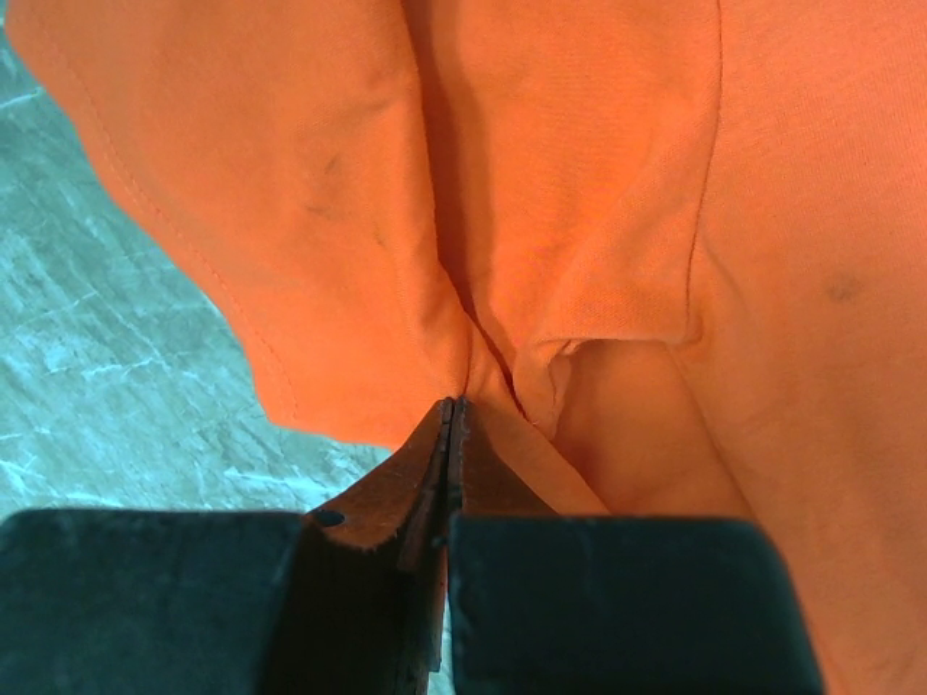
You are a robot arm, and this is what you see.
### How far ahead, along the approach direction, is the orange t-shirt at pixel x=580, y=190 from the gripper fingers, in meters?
0.036 meters from the fingertips.

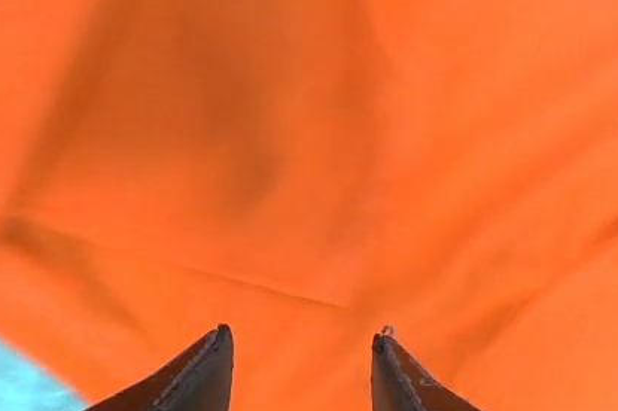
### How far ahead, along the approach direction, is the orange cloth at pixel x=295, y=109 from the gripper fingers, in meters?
0.096 meters from the fingertips.

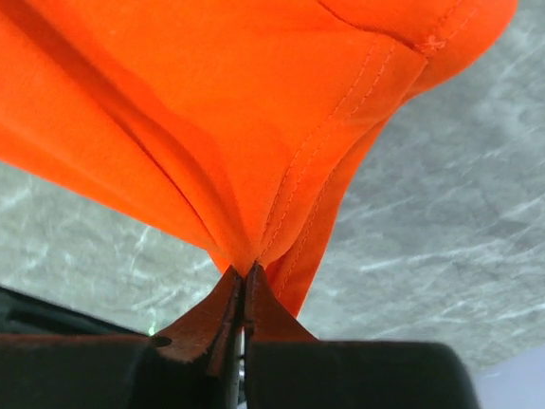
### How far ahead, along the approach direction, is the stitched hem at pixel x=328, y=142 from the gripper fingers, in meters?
0.047 meters from the fingertips.

